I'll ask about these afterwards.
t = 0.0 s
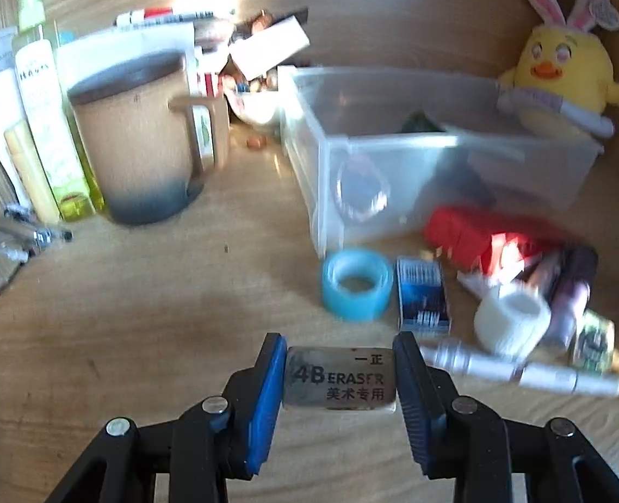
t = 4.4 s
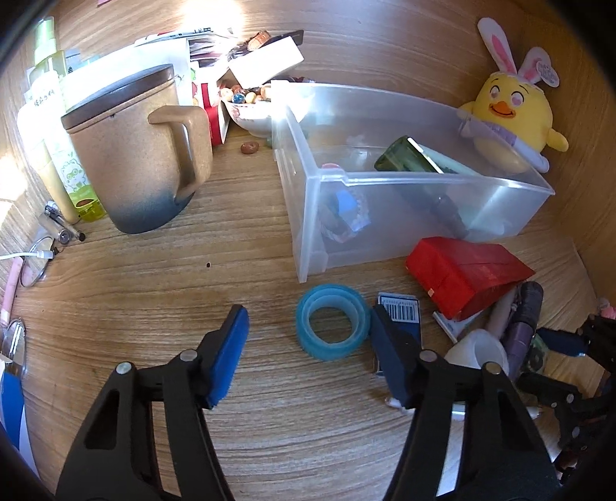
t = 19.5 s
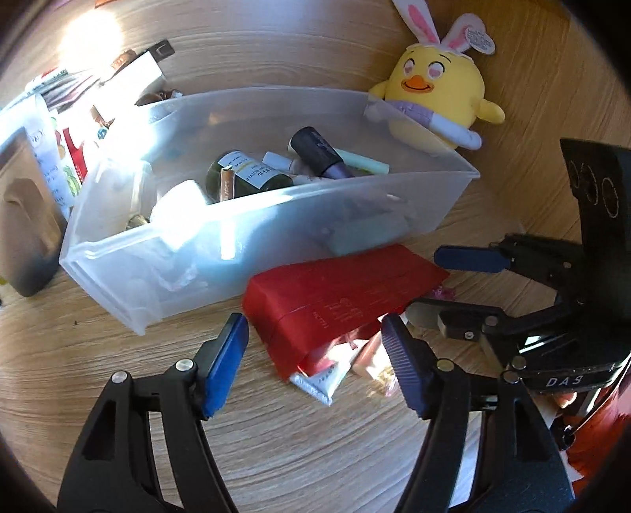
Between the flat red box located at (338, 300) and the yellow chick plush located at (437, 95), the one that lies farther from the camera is the yellow chick plush.
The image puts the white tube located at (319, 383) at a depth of 11 cm.
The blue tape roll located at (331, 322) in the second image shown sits 13 cm from the camera.
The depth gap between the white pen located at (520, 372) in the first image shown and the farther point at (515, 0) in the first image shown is 17 cm.
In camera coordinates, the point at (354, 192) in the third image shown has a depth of 11 cm.
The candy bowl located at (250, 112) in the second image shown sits 20 cm from the camera.
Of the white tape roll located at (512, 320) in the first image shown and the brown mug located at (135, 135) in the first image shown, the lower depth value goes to the white tape roll.
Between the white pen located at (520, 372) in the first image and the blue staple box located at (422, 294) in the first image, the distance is 7 cm.
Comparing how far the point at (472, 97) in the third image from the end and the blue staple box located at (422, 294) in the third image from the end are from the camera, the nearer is the blue staple box located at (422, 294) in the third image from the end.
